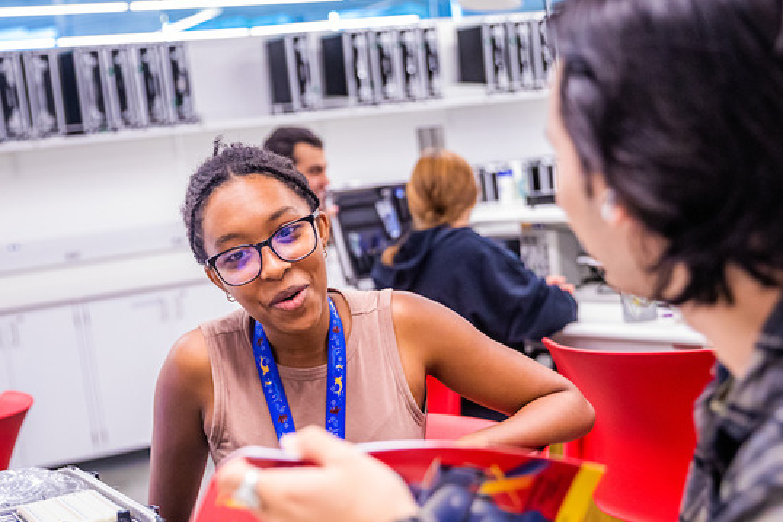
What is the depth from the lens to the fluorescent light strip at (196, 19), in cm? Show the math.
Opposite edges: (167, 31), (220, 9)
Real span across the view ≈ 30.9 cm
Span in the image = √((220 - 167)² + (31 - 9)²) = 57 px
Focal length ≈ 1020 px
Distance = focal length · real span / span in the image = 1020 · 30.9 / 57 = 552.9 cm
